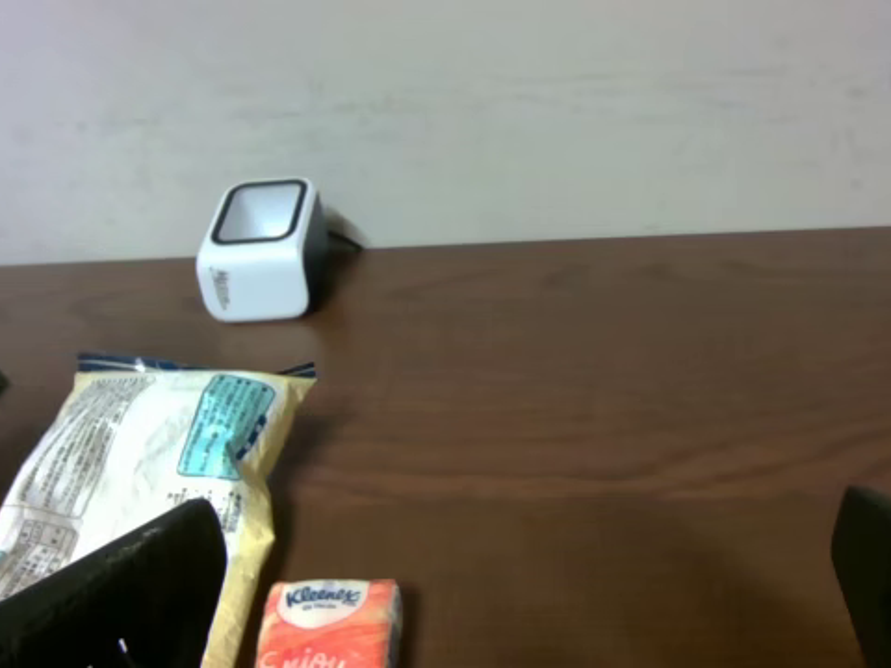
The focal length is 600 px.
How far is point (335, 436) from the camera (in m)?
0.37
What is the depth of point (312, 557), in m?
0.29
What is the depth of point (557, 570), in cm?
27.9
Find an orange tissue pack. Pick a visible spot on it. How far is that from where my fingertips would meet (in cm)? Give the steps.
Where the fingertips would meet: at (514, 552), depth: about 9.5 cm
Orange tissue pack: at (329, 618), depth: about 22.7 cm
Ahead = object depth - fingertip depth = 22.7 - 9.5 = 13.2 cm
Right of the fingertips: about -7.1 cm
Down from the fingertips: about 7.4 cm
Distance = sqrt(ahead^2 + right^2 + down^2) = sqrt(13.2^2 + (-7.1)^2 + 7.4^2) = 16.7 cm
